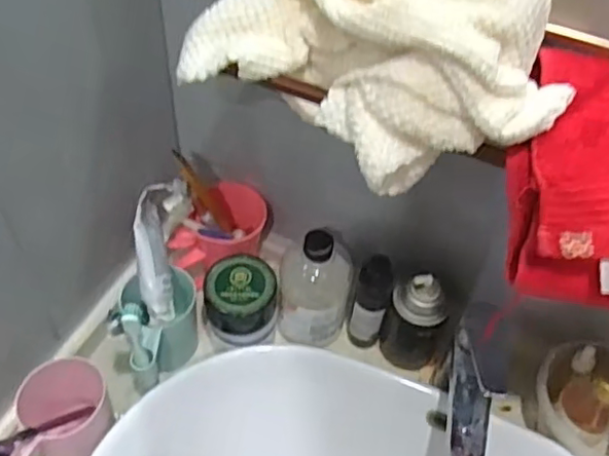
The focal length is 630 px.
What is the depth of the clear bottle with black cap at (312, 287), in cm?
67.6
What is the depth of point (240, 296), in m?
0.64
